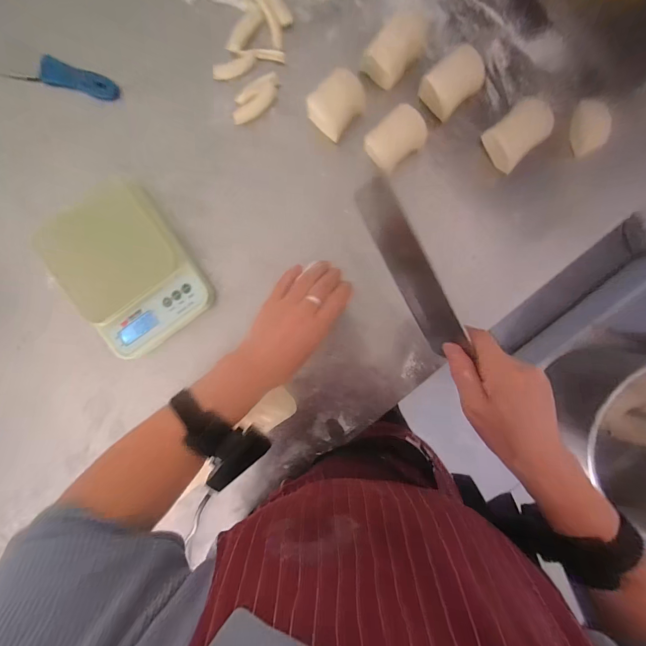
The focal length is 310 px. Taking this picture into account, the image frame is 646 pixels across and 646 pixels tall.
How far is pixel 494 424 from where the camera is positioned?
27.2 centimetres

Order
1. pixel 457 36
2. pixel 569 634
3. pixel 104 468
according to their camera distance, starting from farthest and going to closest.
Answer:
pixel 457 36 → pixel 104 468 → pixel 569 634

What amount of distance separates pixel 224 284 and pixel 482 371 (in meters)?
0.320

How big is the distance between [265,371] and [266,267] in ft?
0.558

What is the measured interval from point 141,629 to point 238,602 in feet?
0.175

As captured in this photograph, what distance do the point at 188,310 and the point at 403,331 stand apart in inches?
10.97

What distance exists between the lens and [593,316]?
1.132 m

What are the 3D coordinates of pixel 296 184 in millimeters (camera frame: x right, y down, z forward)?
(-35, -187, 425)

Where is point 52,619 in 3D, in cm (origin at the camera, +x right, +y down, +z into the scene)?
(-14.7, 16.2, 17.2)

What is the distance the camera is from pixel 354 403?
42.8 centimetres

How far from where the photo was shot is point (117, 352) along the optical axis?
1.358 ft

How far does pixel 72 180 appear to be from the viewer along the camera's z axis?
0.447 meters

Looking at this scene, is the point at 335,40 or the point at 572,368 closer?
the point at 335,40

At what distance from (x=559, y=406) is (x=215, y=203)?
127.4 centimetres

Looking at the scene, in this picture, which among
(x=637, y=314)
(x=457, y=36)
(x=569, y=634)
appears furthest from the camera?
(x=637, y=314)

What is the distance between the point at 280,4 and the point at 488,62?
0.882 ft

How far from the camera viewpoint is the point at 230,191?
414 mm

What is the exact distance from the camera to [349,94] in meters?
0.365

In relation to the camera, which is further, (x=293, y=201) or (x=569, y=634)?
(x=293, y=201)

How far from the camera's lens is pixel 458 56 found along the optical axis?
356 mm

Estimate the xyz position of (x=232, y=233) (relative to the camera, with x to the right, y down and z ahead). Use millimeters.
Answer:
(-120, -119, 419)

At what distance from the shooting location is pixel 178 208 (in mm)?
408

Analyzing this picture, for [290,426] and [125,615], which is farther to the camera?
[290,426]
